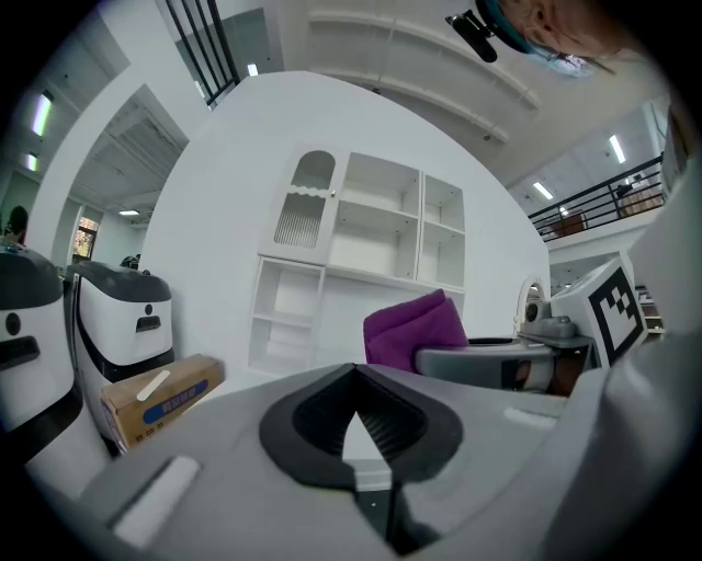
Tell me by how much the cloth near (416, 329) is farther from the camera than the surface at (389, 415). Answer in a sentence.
Seen from the camera, the cloth near (416, 329) lies further off than the surface at (389, 415) by about 6.0 cm.
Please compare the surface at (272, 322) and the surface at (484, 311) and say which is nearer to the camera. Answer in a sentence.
Between the surface at (272, 322) and the surface at (484, 311), the one that comes first in depth is the surface at (272, 322).
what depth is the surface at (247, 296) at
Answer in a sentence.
Relative to the camera, the surface at (247, 296) sits at a depth of 85.5 cm.
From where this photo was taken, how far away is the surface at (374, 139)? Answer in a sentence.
Seen from the camera, the surface at (374, 139) lies at a depth of 105.4 cm.
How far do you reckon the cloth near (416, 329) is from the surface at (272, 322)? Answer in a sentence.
The estimated distance from the surface at (272, 322) to the cloth near (416, 329) is 90.5 cm.
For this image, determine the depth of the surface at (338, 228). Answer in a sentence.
Relative to the camera, the surface at (338, 228) sits at a depth of 94.1 cm.
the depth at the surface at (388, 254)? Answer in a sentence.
Measured from the camera, the surface at (388, 254) is 96.4 cm away.
